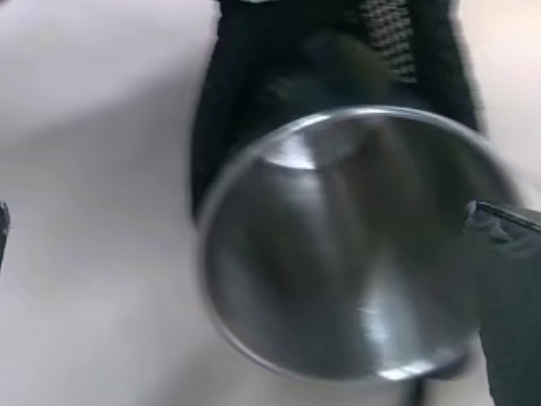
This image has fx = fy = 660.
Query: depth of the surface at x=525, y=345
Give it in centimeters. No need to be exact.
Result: Depth: 9 cm.
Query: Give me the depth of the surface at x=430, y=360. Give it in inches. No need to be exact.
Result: Somewhere near 5 in.
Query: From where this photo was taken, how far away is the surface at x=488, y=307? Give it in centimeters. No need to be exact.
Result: Depth: 10 cm.
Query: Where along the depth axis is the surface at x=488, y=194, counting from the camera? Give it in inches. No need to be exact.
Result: That's 5 in.
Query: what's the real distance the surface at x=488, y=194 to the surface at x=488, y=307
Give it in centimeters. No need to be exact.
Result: That's roughly 4 cm.
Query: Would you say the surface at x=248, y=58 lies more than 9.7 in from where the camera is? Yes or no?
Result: No.
